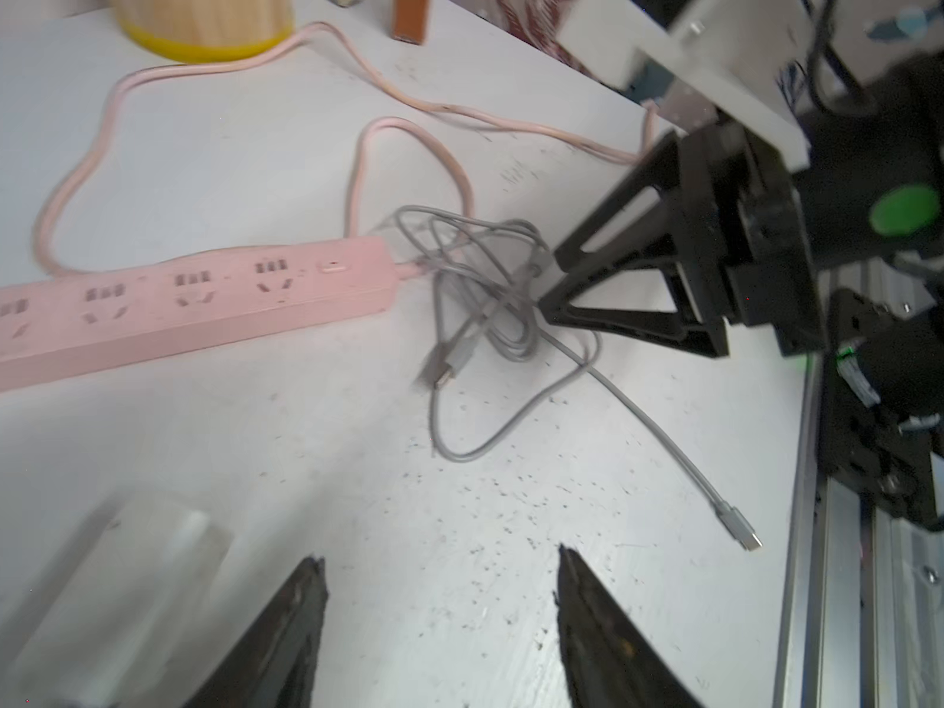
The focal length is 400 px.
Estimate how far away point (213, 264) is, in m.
0.231
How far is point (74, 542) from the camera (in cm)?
17.9
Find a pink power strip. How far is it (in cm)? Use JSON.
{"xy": [22, 335], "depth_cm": 19.3}
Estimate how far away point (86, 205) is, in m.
0.269
